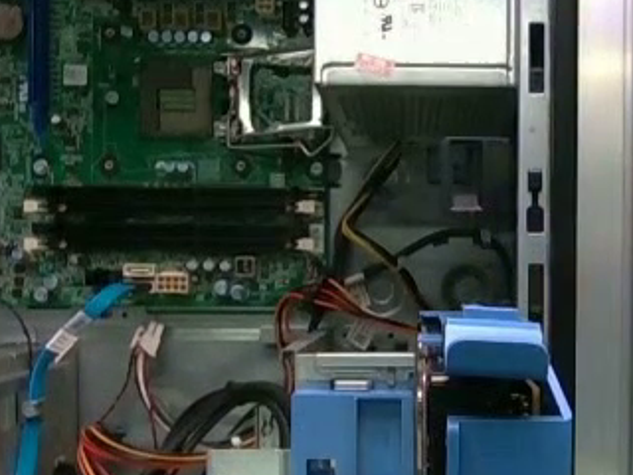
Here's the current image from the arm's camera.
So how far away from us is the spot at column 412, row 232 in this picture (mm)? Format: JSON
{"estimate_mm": 454}

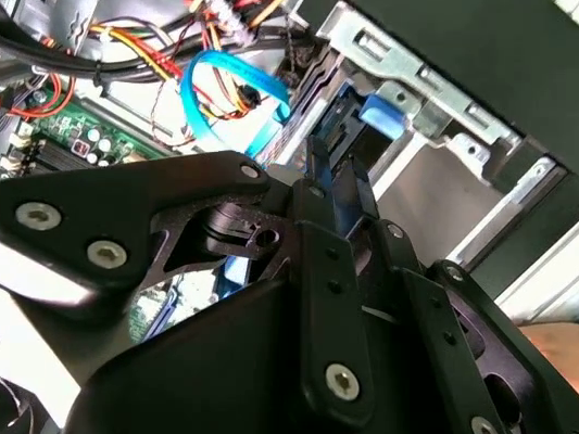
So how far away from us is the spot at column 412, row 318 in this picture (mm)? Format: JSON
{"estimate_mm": 90}

